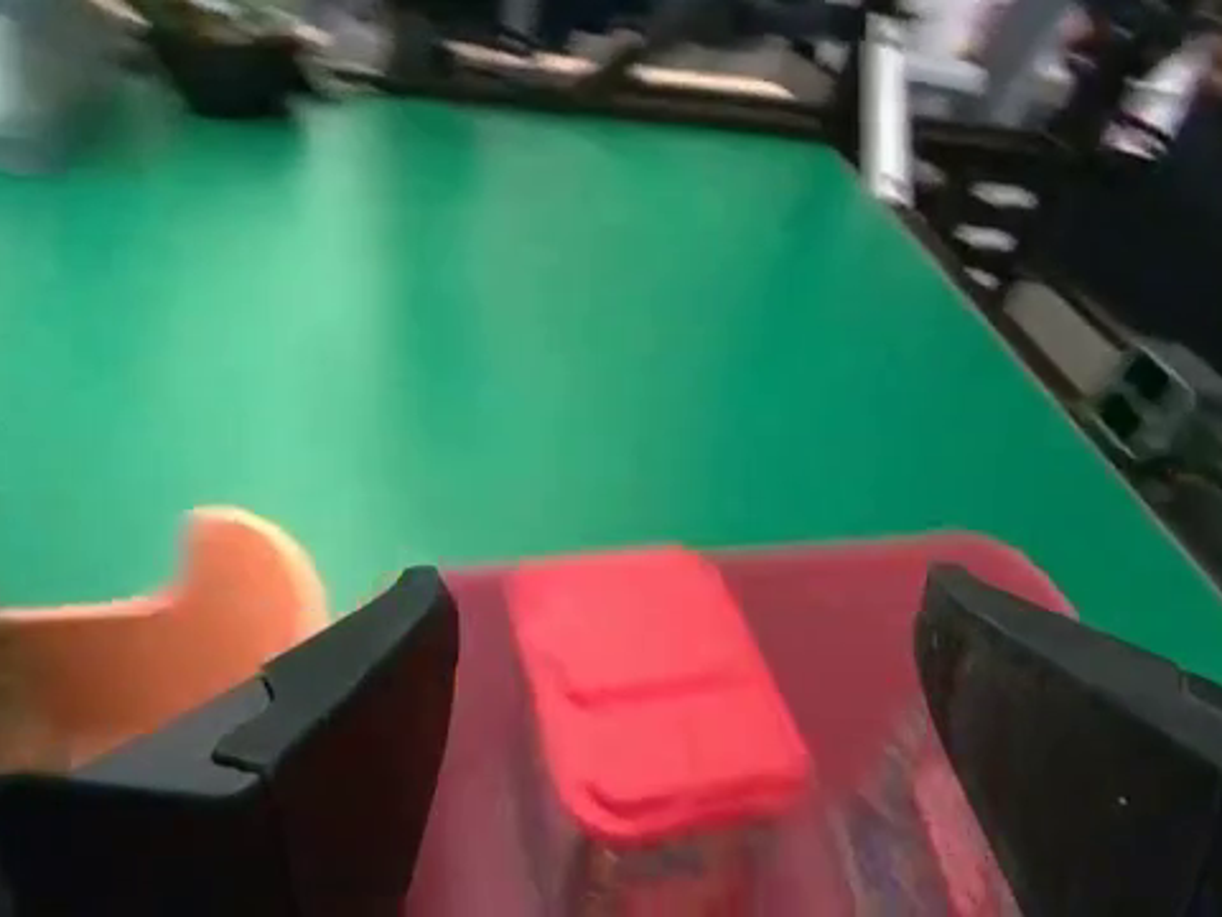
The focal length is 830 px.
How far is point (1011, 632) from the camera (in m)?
0.083
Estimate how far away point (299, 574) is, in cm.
18.3
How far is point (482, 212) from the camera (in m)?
0.536
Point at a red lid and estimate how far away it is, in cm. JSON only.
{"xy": [678, 760], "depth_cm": 16.0}
